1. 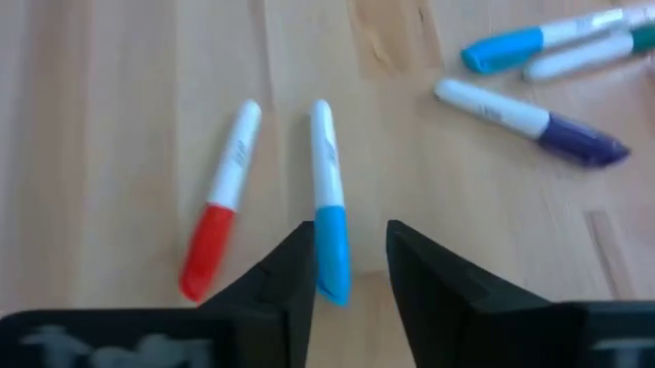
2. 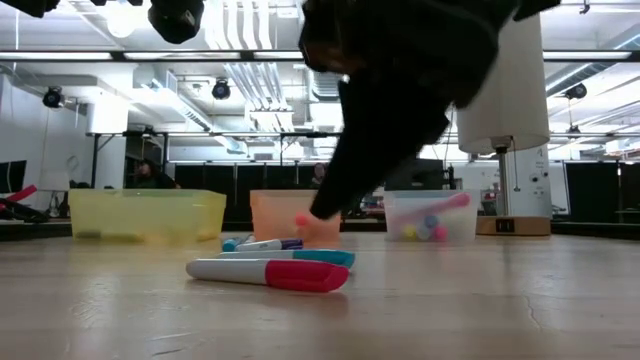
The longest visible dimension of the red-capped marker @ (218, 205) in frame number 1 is 4 inches.
